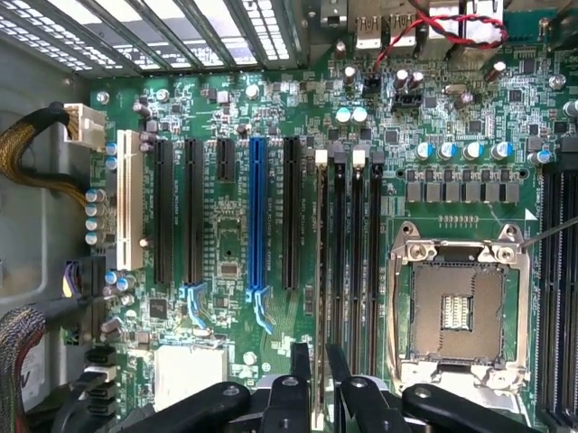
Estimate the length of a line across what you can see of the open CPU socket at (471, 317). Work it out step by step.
Actual size ≈ 7.7 cm
Edge pixels: (388, 316), (528, 318)
Size in the image = √((528 - 388)² + (318 - 316)²) = 140 px
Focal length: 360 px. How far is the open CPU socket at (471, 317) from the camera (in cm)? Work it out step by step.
Distance from the camera = focal length × actual size / size in the image = 360 × 7.7 / 140 = 19.8 cm
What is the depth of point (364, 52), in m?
0.199
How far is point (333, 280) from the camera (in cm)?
21.2
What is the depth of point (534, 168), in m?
0.196
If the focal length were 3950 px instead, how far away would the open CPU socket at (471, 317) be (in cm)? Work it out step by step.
Distance from the camera = focal length × actual size / size in the image = 3950 × 7.7 / 140 = 217.2 cm
